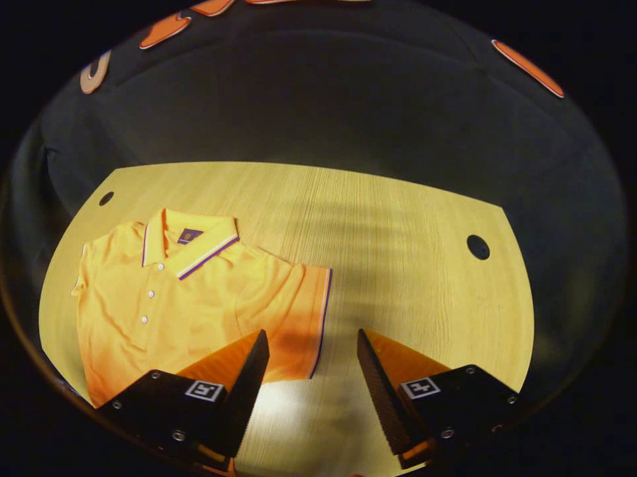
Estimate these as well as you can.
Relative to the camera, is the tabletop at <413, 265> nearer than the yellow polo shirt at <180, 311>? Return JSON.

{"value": false}

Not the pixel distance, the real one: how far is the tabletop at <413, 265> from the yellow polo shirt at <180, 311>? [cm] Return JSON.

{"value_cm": 29.7}

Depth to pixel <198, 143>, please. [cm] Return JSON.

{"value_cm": 33.7}

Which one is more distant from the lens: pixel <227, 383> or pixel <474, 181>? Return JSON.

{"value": "pixel <474, 181>"}

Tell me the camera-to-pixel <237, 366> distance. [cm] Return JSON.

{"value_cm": 8.9}

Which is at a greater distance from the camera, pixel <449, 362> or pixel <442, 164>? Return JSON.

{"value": "pixel <442, 164>"}

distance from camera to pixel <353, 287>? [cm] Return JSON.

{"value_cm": 23.4}

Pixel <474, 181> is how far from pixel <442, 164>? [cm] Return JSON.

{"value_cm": 8.9}

